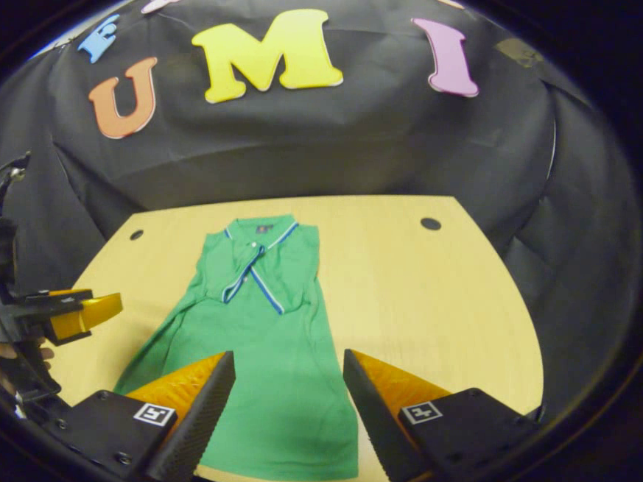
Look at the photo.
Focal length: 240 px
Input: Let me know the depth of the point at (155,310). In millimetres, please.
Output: Somewhere near 351 millimetres.
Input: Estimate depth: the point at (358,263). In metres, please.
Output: Around 0.457 metres.
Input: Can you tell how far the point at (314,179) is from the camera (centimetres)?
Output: Looks like 65.1 centimetres.
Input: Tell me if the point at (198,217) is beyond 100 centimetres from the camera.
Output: No
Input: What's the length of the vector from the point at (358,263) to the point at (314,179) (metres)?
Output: Close to 0.325 metres.
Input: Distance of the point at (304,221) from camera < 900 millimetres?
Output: Yes
